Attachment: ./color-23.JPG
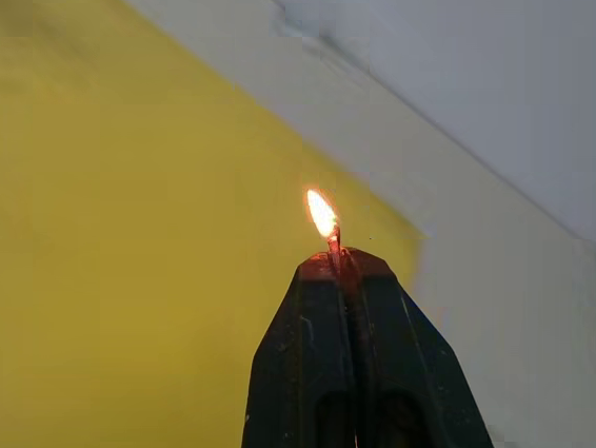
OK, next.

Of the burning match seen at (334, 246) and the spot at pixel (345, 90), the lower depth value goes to the burning match seen at (334, 246).
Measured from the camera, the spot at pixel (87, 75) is 29.1 cm away.
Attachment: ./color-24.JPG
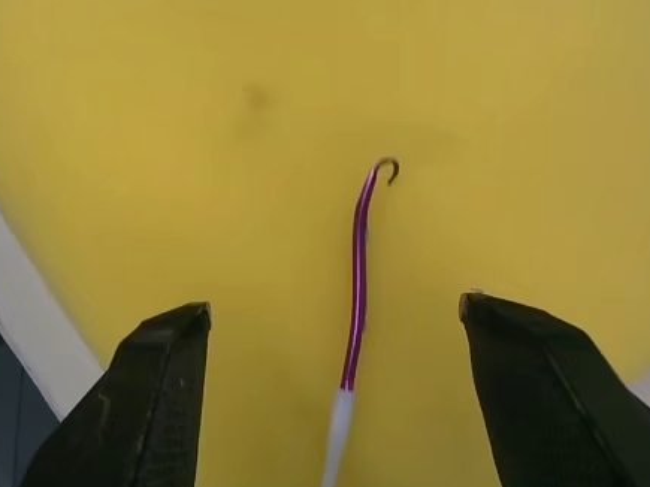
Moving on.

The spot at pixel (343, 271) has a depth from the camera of 12.3 cm.
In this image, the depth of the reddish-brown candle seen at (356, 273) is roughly 12.1 cm.
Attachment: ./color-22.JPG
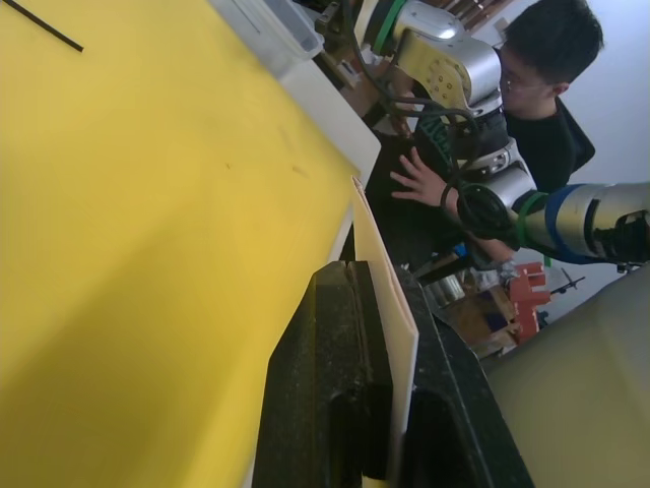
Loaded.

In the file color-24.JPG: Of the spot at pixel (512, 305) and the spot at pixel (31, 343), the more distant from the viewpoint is the spot at pixel (31, 343).
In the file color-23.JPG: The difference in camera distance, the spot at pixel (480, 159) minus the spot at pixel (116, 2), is 20.0 cm.
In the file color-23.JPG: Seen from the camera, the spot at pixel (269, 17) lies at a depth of 49.8 cm.
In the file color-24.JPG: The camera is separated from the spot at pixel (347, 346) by 11.8 cm.
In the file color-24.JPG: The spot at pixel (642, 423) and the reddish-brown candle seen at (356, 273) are 6.4 cm apart.
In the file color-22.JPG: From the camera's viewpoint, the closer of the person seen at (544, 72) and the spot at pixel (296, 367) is the spot at pixel (296, 367).
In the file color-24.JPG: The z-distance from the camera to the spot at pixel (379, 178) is 13.0 cm.
